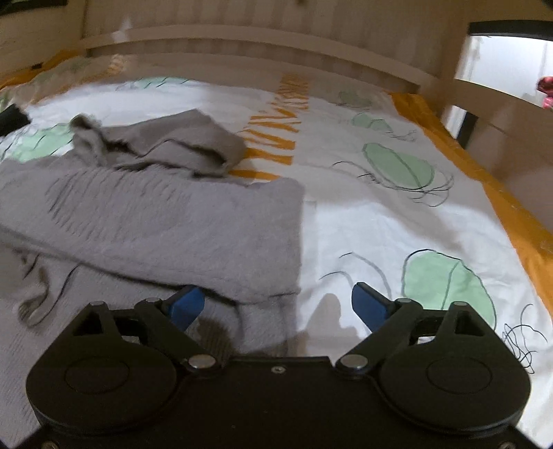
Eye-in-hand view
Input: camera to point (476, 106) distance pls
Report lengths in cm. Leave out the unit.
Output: 55
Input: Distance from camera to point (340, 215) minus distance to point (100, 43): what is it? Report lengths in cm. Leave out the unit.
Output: -55
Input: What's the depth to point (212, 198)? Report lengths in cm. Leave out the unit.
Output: 20
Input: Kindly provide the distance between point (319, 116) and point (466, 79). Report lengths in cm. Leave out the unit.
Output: 70
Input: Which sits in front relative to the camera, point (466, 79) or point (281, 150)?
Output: point (281, 150)
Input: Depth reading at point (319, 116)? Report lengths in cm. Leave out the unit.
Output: 52
